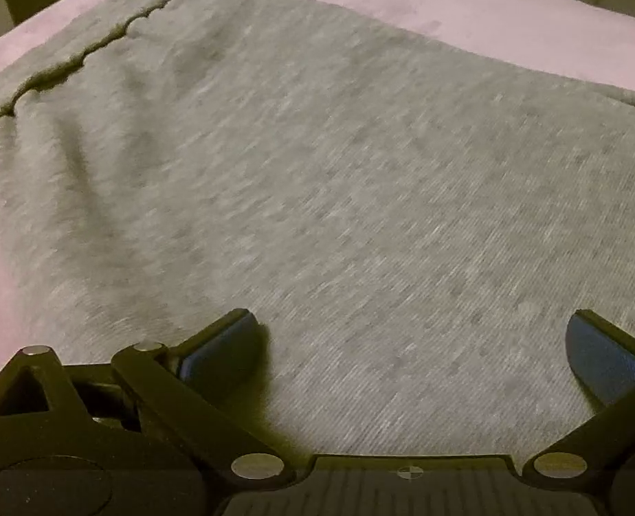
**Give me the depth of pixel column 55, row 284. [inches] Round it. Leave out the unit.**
6

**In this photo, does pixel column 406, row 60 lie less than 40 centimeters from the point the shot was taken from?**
Yes.

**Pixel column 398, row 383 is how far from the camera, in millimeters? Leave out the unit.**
142

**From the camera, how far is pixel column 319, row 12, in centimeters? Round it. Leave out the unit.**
22

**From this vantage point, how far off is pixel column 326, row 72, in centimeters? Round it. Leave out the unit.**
21

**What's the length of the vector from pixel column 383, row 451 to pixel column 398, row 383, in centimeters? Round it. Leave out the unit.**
2

